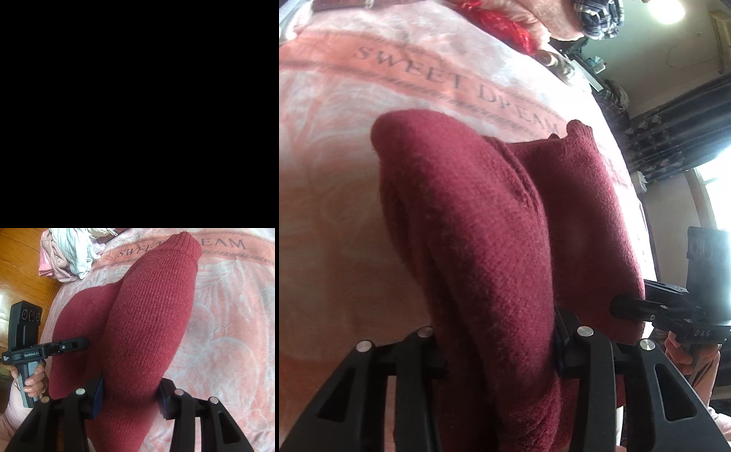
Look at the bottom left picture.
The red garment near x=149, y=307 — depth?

9.8cm.

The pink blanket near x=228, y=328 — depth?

14.0cm.

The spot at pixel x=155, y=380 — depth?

9.2cm.

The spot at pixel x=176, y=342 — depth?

10.2cm.

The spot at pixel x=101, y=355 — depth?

11.0cm.

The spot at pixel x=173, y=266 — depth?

10.4cm.

